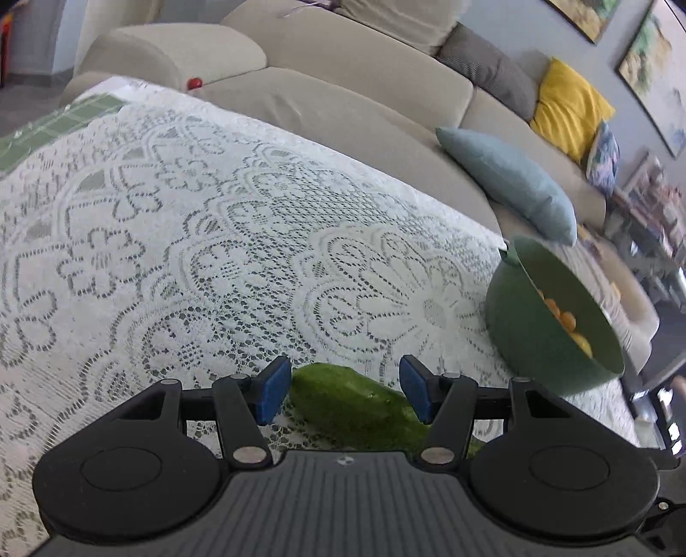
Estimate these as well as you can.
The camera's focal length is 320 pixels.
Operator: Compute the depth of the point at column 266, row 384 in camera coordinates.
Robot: 4in
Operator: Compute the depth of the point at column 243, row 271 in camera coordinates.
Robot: 9in
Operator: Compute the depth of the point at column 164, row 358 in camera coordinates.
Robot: 6in
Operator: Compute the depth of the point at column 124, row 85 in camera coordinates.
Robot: 14in
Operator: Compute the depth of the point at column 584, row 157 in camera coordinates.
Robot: 44in
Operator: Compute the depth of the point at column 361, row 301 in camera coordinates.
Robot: 10in
